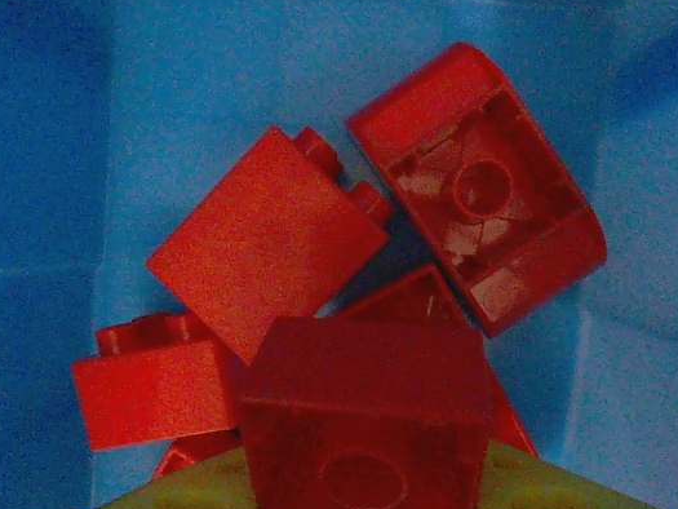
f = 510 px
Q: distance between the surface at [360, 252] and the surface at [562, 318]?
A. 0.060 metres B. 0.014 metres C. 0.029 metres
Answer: A. 0.060 metres
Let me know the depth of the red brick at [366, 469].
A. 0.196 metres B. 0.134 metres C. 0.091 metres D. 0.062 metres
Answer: D. 0.062 metres
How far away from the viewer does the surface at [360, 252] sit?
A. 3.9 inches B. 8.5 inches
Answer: A. 3.9 inches
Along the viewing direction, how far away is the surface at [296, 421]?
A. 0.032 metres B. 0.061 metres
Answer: B. 0.061 metres
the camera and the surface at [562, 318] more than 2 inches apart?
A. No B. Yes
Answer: B. Yes
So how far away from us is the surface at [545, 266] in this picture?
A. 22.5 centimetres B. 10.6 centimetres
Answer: B. 10.6 centimetres
